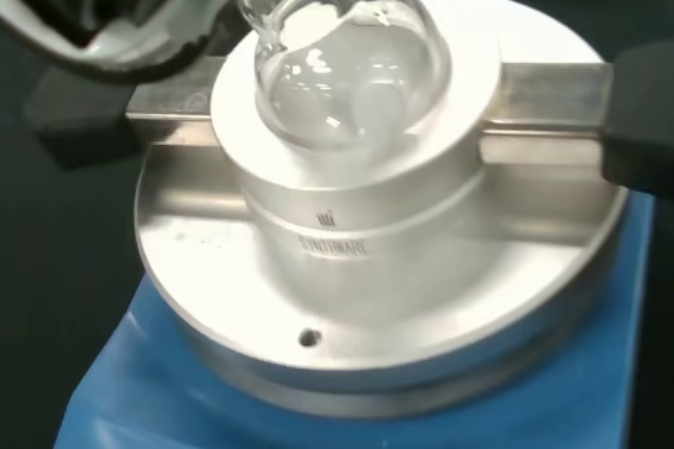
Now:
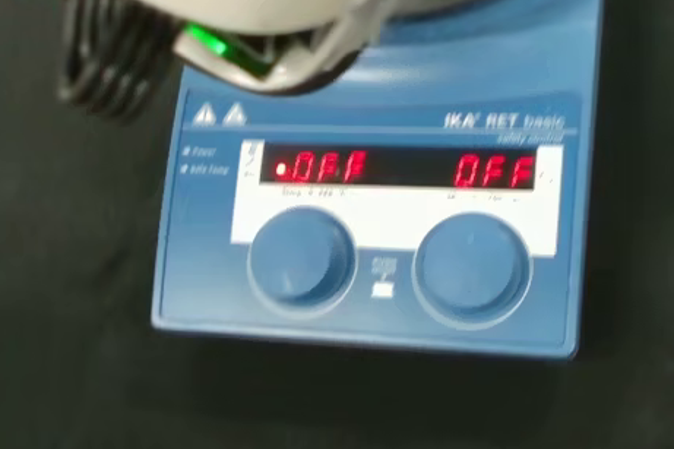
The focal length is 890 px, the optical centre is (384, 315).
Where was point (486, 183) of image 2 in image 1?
out of view
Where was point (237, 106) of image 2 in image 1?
out of view
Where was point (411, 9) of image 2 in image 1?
[354, 417]
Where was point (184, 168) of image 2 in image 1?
out of view
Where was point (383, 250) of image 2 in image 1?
out of view
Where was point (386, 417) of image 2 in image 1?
out of view
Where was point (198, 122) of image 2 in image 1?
out of view
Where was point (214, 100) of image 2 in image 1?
out of view
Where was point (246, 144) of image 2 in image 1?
out of view
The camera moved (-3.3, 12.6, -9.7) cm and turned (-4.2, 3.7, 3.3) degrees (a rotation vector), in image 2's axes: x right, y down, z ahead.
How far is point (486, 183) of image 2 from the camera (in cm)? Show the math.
In image 1: out of view, so can't triangulate
Depth ≈ 31.9 cm
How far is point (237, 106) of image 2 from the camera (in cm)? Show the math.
In image 1: out of view, so can't triangulate
Depth ≈ 34.6 cm
